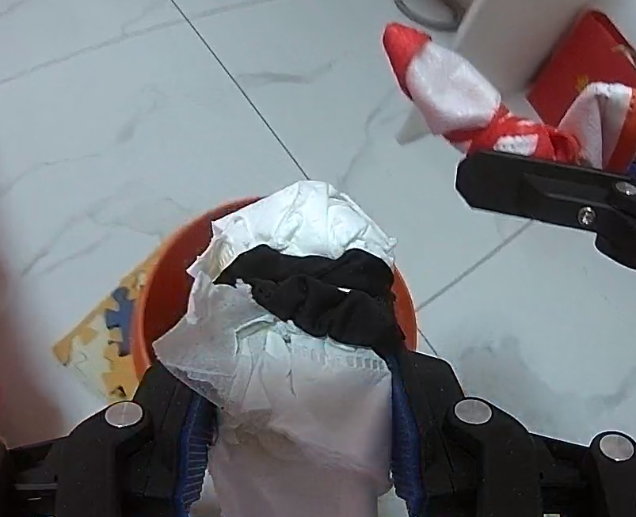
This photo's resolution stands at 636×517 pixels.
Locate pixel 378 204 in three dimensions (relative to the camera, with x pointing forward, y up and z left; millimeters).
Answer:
(873, 96, -110)

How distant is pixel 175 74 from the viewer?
2.943 feet

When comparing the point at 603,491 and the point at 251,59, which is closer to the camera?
the point at 603,491

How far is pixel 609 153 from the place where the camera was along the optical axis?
0.438 ft

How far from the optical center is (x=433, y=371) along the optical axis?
0.10 m

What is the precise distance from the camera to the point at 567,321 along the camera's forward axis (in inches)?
33.80

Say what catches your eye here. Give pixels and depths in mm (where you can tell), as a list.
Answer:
- red box (599, 62): 895 mm
- puzzle-print mat (100, 336): 646 mm
- black band (299, 298)
- orange trash bin (170, 274): 365 mm

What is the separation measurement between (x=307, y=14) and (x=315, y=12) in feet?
0.08

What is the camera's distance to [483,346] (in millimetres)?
797

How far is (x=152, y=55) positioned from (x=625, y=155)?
97.1cm

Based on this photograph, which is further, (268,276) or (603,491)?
(268,276)

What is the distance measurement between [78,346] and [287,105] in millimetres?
593

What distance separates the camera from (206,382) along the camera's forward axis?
86mm

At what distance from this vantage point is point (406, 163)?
0.93m

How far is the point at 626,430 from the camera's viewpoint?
0.79 m

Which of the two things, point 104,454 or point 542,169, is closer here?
point 104,454

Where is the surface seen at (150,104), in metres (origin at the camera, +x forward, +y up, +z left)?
(0.852, 0.289, 0.317)
